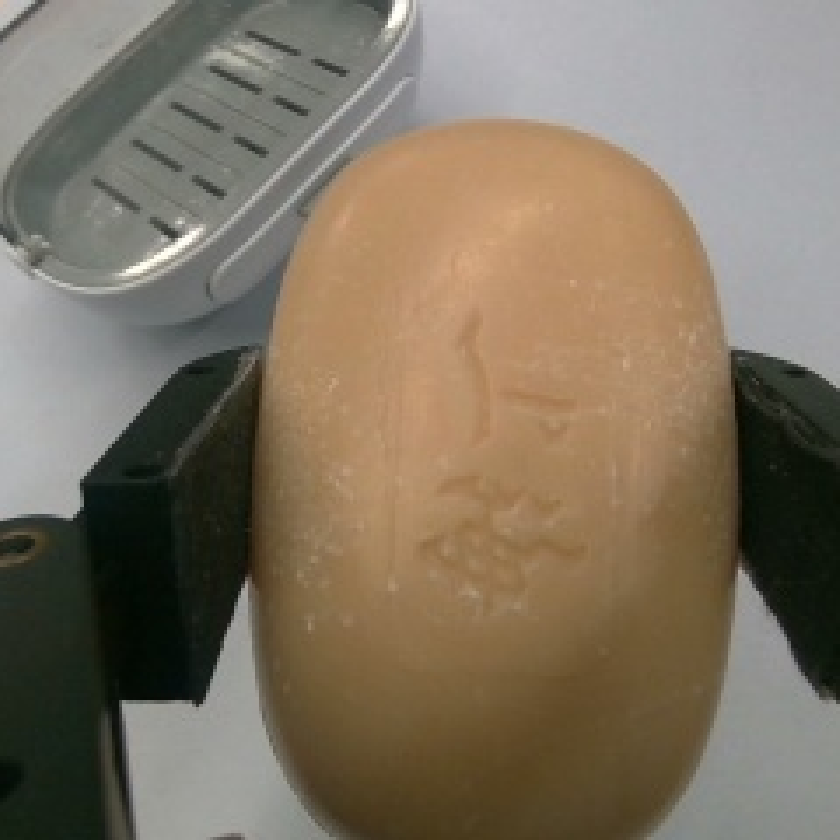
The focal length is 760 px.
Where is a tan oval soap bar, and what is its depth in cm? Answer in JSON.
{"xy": [498, 498], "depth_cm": 8.2}
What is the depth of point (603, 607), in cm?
8.1
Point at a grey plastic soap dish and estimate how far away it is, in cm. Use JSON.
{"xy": [159, 117], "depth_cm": 22.8}
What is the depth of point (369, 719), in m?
0.08
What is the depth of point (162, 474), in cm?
7.4
